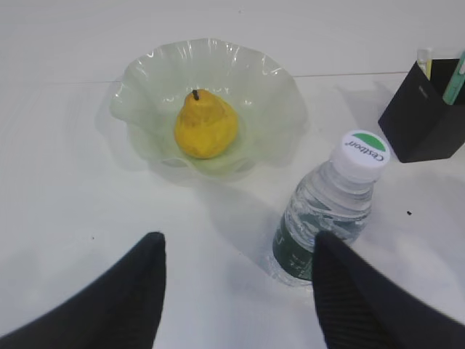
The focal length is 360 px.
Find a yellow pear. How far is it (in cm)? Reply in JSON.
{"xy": [205, 124], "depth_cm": 37.2}
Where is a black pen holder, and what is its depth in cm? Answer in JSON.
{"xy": [424, 115], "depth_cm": 40.2}
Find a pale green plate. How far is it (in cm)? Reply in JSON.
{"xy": [269, 86], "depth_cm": 45.5}
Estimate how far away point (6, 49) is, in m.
0.502
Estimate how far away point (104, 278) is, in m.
0.088
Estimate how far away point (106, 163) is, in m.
0.405
